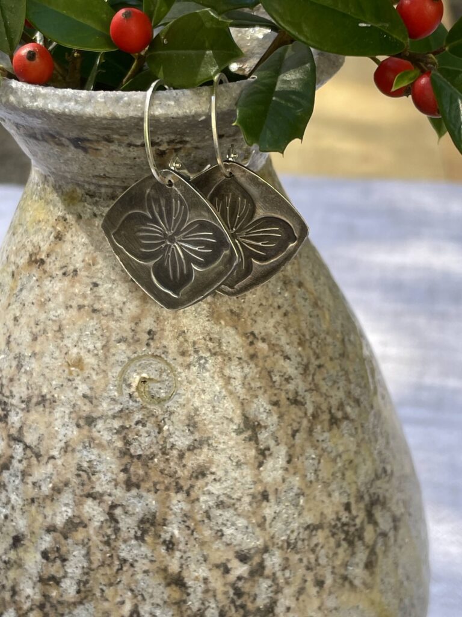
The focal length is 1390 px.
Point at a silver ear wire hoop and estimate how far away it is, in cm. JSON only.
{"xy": [148, 137], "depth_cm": 26.9}
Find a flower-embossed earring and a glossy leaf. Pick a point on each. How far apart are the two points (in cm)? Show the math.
Flower-embossed earring: at (169, 235), depth ≈ 28.3 cm
Glossy leaf: at (279, 99), depth ≈ 27.1 cm
Offset across the image ≈ 3.4 cm
Depth offset = 28.3 − 27.1 = 1.2 cm
Total distance = √(offset across the image² + depth offset²) = √(3.4² + 1.2²) = 3.6 cm
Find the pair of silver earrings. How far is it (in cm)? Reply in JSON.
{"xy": [202, 228], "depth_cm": 27.8}
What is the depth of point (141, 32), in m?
0.264
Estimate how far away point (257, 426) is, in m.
0.294
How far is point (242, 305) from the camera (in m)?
0.296
